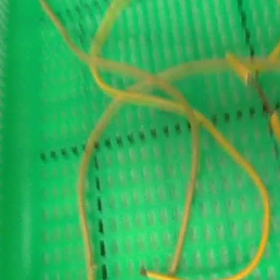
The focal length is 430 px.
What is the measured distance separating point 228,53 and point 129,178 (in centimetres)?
8.9

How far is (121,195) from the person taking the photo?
8.94 inches

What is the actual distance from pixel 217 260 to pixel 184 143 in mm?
63

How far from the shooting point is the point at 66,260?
0.221 meters

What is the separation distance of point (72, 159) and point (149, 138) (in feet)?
0.150

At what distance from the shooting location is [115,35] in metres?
0.268

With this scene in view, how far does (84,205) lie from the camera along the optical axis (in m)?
0.227

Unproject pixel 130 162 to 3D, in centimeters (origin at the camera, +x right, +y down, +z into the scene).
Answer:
(-0.5, 1.2, 23.3)

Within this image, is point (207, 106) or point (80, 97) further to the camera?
point (80, 97)

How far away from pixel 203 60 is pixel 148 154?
63 millimetres

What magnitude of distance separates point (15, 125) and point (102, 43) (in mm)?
72

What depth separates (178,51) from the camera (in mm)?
251

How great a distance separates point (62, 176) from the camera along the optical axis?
24.0cm

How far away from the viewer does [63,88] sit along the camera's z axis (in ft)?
0.865

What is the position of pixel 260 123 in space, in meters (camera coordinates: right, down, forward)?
(0.062, -0.009, 0.221)

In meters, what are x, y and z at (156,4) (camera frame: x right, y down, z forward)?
(0.010, -0.084, 0.268)

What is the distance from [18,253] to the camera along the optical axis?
226 millimetres

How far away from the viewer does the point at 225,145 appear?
0.712 ft

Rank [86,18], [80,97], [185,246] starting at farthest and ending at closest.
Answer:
[86,18] → [80,97] → [185,246]

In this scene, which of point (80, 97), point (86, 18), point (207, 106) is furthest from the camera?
point (86, 18)

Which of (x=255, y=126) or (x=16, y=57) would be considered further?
(x=16, y=57)

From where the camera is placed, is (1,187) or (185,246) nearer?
(185,246)
